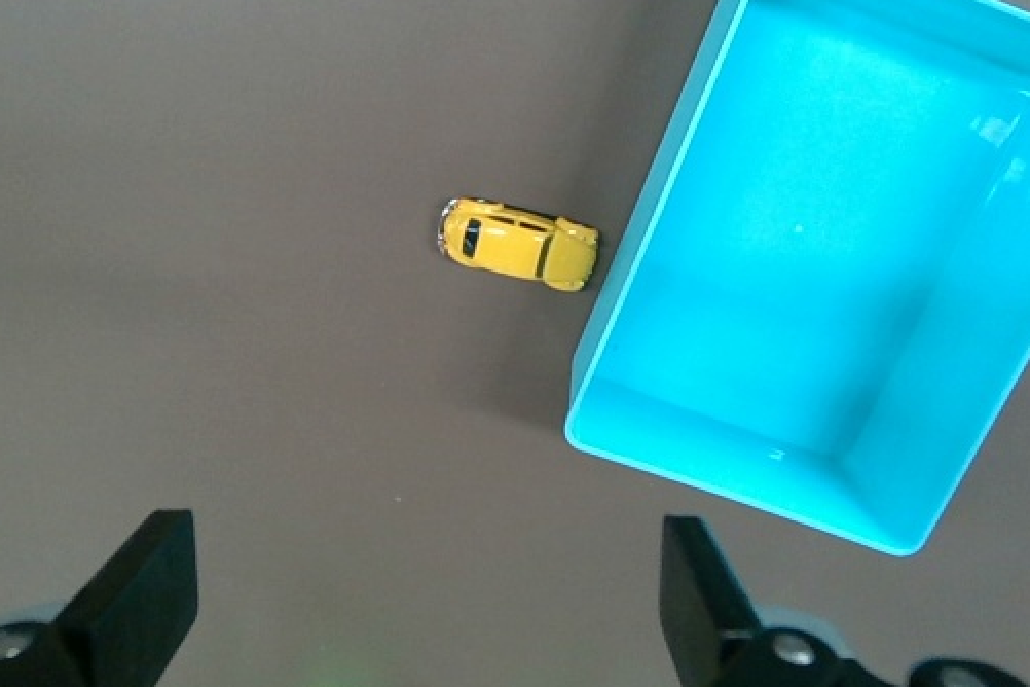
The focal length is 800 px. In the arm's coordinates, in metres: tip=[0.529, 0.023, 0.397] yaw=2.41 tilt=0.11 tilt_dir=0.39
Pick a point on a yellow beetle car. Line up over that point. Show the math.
Yellow beetle car: at (490, 235)
Where the gripper would land: (494, 207)
Offset right in the picture ≈ -0.002 m
Offset up in the picture ≈ -0.017 m
Picture right, in the arm's axes = (cos(yaw), sin(yaw)) = (cos(2.41), sin(2.41)) = (-0.744, 0.668)
Picture up, in the arm's axes = (-sin(yaw), cos(yaw)) = (-0.668, -0.744)
Move = offset right · picture right + offset up · picture up = -0.002 · (-0.744, 0.668) + (-0.017) · (-0.668, -0.744) = (0.013, 0.011) m
New position = tip + move = (0.529, 0.023) + (0.013, 0.011) = (0.542, 0.034) m
Length of the move = √(0.013² + 0.011²) = 0.017 m
Already lined up (within 0.02 m)? 0.017 < 0.02, so yes
